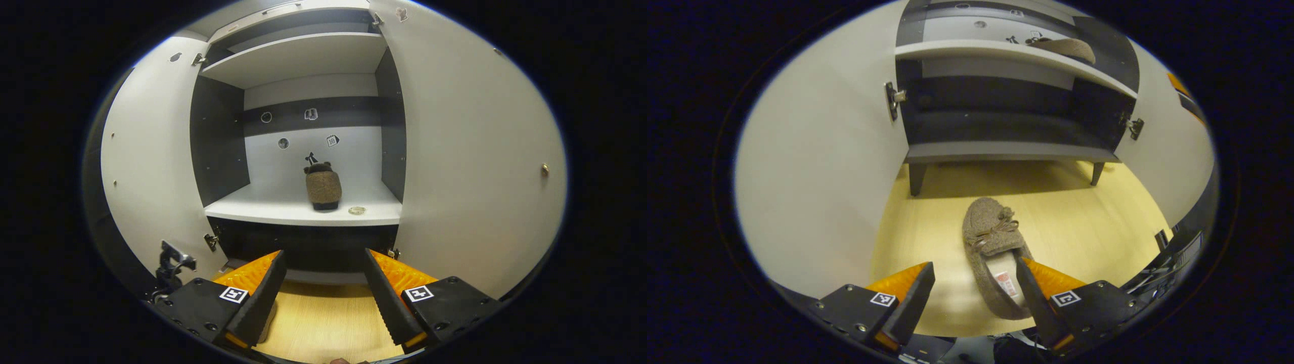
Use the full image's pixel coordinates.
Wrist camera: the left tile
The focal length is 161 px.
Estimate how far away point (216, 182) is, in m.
0.396
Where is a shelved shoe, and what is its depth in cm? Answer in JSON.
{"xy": [323, 188], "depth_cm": 29.8}
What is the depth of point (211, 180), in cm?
37.7
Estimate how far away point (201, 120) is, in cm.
30.9
